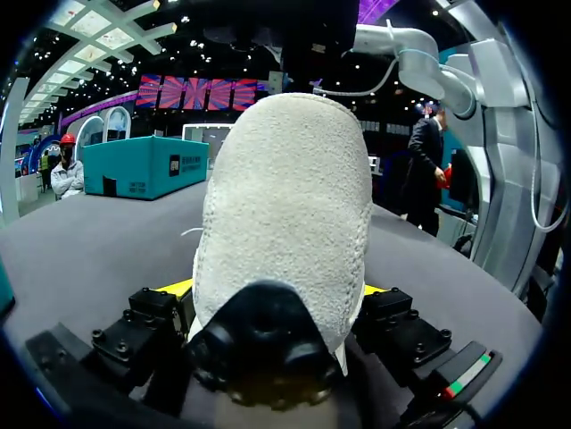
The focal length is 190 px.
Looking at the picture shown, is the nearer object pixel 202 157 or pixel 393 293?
pixel 393 293

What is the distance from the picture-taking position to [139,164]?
0.32 m

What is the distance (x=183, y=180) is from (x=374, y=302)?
0.55 meters

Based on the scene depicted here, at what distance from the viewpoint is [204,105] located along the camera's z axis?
4.50m

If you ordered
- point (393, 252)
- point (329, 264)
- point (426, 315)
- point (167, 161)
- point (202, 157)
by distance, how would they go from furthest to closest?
point (202, 157)
point (167, 161)
point (393, 252)
point (426, 315)
point (329, 264)

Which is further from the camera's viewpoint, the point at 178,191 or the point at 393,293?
the point at 178,191

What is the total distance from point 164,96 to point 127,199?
18.637 ft

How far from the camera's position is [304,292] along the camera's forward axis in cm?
5.4

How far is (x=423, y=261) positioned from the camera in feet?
0.68

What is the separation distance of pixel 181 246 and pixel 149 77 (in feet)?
20.55

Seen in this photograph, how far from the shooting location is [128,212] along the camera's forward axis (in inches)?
10.59

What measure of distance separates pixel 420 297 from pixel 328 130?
183 mm

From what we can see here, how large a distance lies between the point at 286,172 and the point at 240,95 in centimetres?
599.4

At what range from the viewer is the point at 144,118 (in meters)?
3.90

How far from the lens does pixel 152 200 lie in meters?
0.35

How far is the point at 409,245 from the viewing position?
263 mm

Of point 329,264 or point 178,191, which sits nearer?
point 329,264

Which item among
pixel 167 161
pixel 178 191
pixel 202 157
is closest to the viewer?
pixel 167 161

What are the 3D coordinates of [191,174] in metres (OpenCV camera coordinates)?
(-0.278, -0.124, 0.547)

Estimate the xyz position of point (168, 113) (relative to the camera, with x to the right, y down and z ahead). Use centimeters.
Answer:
(-316.3, -288.0, 416.0)

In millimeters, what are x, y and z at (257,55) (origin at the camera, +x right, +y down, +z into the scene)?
(-644, -4747, 4183)

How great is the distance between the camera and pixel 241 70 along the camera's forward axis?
4361 mm

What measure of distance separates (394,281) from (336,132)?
177 millimetres
